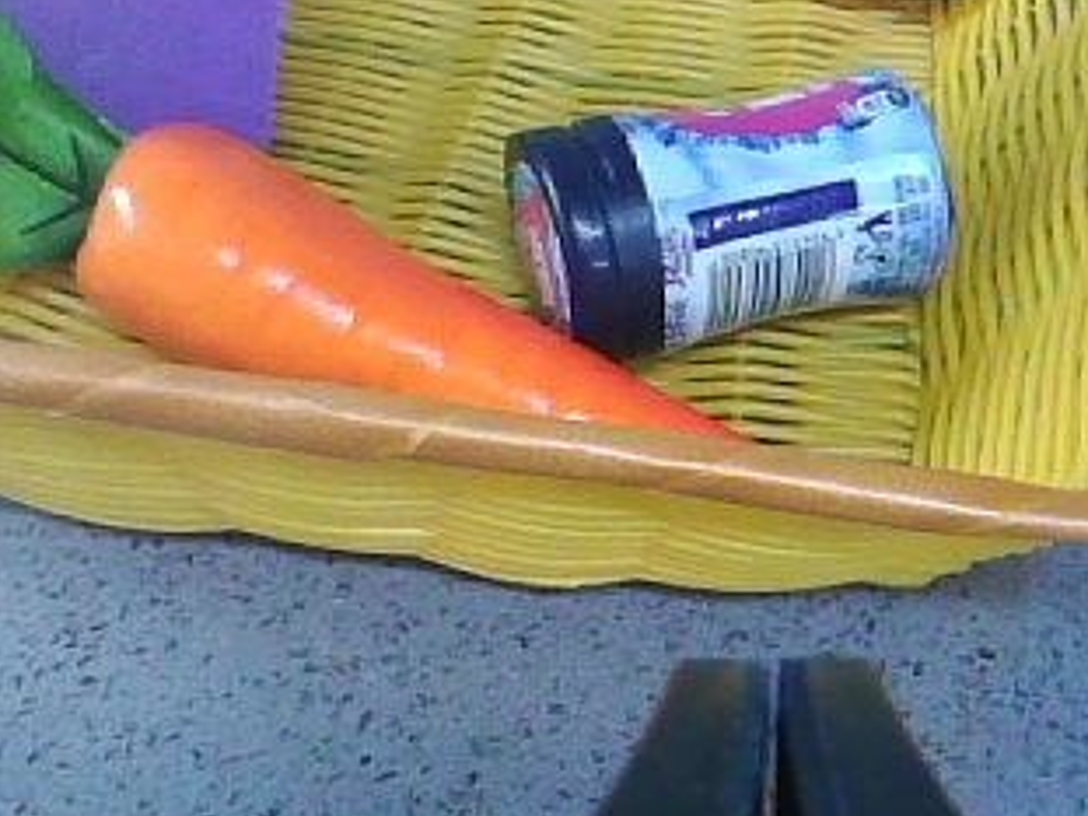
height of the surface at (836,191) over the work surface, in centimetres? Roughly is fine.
~5 cm.
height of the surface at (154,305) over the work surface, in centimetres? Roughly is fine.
~4 cm.
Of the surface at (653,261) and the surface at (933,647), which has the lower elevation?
The surface at (933,647).
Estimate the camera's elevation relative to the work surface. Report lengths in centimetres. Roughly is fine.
~27 cm.
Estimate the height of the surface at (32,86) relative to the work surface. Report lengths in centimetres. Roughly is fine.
~5 cm.
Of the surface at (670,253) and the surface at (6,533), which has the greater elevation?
The surface at (670,253).
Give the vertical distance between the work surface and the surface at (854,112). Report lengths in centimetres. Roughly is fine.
~6 cm.
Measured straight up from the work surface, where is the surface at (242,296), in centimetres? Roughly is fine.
~4 cm.
